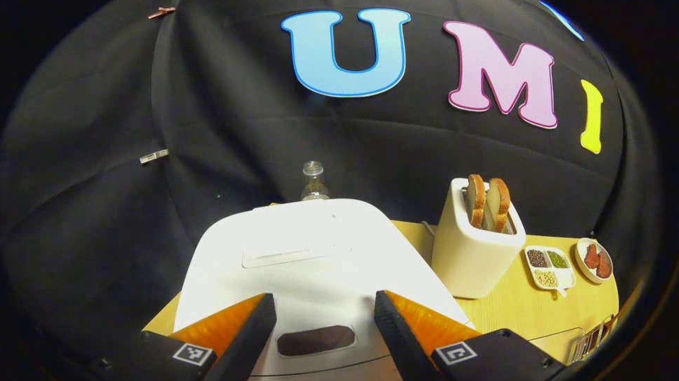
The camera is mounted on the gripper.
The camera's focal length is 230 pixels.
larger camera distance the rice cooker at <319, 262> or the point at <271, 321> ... The rice cooker at <319, 262>
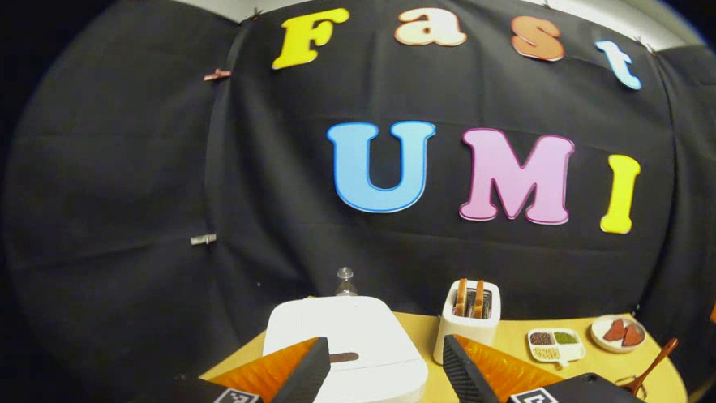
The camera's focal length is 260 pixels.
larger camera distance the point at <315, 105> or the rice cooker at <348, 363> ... The point at <315, 105>
